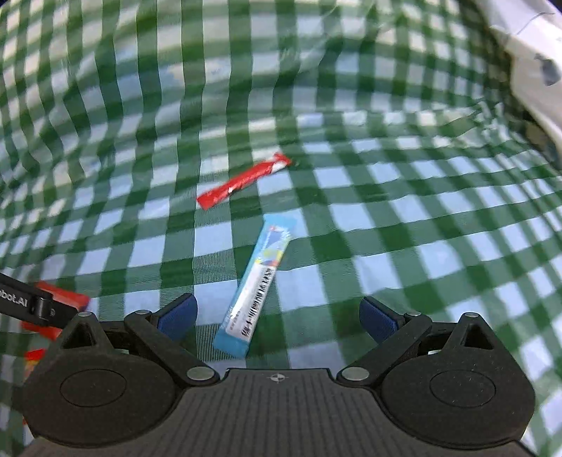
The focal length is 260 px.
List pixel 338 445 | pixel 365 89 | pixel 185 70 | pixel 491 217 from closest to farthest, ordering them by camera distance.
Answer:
pixel 338 445 → pixel 491 217 → pixel 185 70 → pixel 365 89

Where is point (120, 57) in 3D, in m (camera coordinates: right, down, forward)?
(-0.204, -0.230, 0.234)

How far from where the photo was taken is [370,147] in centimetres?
28.9

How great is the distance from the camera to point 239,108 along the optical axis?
11.85 inches

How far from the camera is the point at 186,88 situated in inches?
10.94

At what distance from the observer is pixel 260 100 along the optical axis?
304 millimetres

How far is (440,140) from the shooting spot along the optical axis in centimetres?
29.7

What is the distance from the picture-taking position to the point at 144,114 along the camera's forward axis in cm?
28.2

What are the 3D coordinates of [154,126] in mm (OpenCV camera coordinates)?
(-157, -138, 286)

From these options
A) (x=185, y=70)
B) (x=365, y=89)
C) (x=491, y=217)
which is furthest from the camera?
(x=365, y=89)

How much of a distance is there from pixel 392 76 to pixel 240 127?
23.8cm

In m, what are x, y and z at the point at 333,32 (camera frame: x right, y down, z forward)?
(0.073, -0.267, 0.265)

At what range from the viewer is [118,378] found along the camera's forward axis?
0.156ft

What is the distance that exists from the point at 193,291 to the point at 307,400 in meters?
0.149

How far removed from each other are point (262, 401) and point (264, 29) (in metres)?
0.360

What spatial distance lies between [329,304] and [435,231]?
0.118 m

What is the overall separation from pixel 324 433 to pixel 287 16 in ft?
1.248

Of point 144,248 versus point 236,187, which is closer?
point 144,248

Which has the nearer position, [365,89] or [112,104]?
[112,104]

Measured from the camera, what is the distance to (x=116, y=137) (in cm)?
28.5

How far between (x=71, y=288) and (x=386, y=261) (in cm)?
27.1

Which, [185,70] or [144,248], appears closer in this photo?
[144,248]

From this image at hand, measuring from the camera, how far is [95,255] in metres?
0.206
